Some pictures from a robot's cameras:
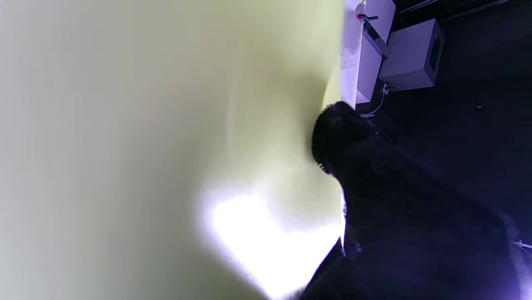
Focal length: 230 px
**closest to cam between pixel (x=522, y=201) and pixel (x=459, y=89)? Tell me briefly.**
Looks like pixel (x=522, y=201).

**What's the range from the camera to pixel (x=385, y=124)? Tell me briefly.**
Roughly 2.51 m from the viewpoint.

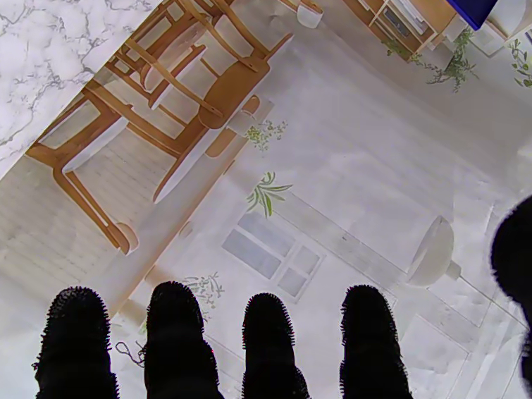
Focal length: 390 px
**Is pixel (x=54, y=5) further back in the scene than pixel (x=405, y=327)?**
no

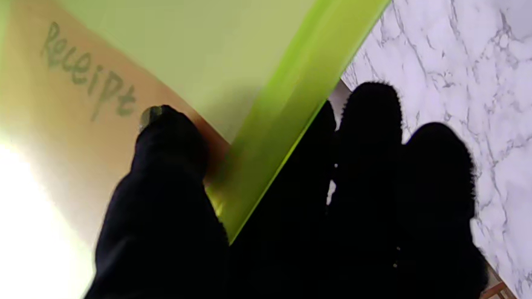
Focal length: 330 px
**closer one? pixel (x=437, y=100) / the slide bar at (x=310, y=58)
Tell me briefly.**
It looks like the slide bar at (x=310, y=58) is nearer.

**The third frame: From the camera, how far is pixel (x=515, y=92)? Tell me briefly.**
Looks like 0.25 m.

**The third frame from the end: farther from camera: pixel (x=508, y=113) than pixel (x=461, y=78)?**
no

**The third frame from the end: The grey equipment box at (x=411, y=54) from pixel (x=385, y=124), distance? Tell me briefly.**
Best guess: 0.74 m.

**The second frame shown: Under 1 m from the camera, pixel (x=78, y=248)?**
yes

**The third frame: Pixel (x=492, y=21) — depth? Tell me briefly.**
It's about 0.25 m away.

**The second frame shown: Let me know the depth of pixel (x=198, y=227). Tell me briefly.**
The camera is 0.61 m from pixel (x=198, y=227).

